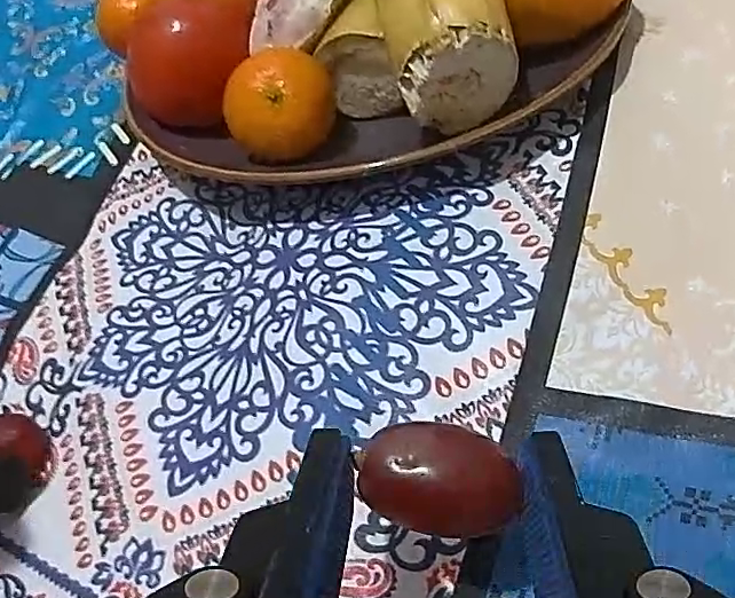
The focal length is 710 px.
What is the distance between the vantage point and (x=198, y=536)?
0.546 ft

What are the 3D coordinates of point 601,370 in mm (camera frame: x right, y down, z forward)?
(57, 18, 167)

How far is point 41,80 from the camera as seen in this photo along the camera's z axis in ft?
1.04

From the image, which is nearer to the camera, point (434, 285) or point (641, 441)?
point (641, 441)

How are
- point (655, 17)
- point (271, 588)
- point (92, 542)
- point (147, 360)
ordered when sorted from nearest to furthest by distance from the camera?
point (271, 588) < point (92, 542) < point (147, 360) < point (655, 17)

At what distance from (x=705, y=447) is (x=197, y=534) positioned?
0.409 feet

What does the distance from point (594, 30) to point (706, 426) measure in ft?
0.43

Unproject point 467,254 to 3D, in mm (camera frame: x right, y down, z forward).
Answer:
(27, -12, 192)

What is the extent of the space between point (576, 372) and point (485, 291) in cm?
3.3

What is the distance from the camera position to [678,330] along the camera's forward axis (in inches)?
6.56

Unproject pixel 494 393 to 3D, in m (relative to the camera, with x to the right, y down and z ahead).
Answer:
(0.031, 0.023, 0.171)

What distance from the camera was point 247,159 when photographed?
0.22 metres

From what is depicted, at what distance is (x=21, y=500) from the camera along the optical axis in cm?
18.3

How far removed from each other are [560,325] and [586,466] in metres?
0.04

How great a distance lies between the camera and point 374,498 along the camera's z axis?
11.7 centimetres

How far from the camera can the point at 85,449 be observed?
0.19 meters

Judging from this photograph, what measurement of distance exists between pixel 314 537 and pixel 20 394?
0.16m

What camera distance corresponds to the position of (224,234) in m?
0.23

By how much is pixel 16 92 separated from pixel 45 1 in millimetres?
74

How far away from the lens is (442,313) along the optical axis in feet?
0.61

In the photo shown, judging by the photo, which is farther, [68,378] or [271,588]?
[68,378]

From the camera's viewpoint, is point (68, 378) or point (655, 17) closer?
point (68, 378)

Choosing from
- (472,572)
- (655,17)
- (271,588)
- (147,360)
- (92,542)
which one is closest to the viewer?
(271,588)
